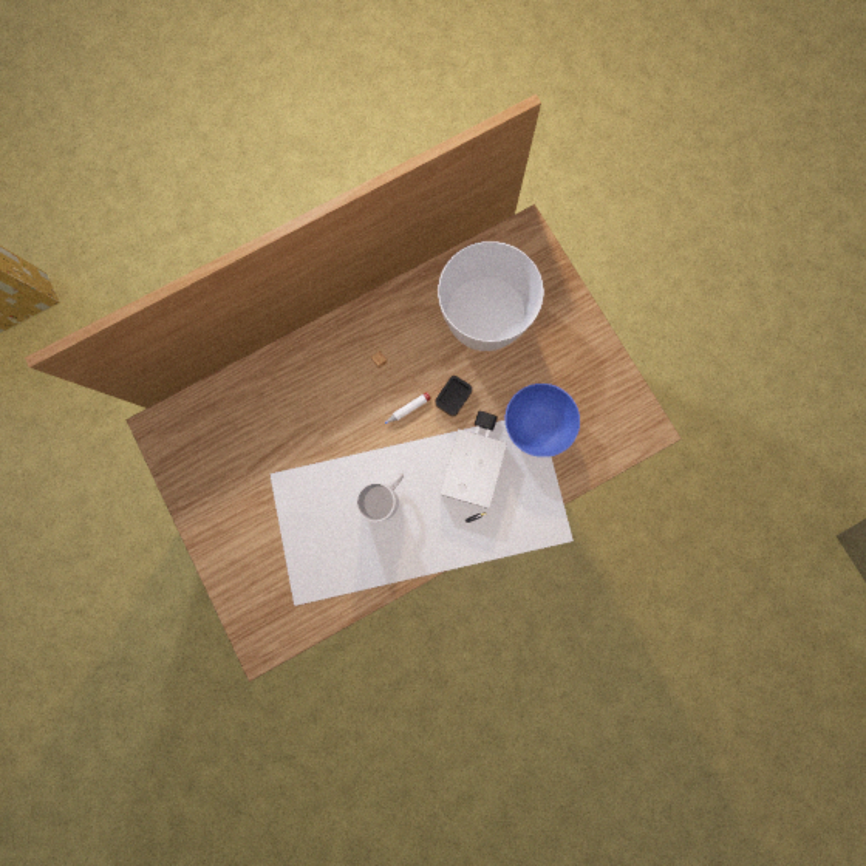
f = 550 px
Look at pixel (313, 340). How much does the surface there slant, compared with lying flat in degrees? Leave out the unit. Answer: 0
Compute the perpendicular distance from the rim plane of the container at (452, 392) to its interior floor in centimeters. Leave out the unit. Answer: 1.3
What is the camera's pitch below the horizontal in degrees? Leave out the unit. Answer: 82
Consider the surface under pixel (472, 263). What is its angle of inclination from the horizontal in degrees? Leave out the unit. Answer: 81
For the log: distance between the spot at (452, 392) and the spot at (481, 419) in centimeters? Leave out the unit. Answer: 8.6
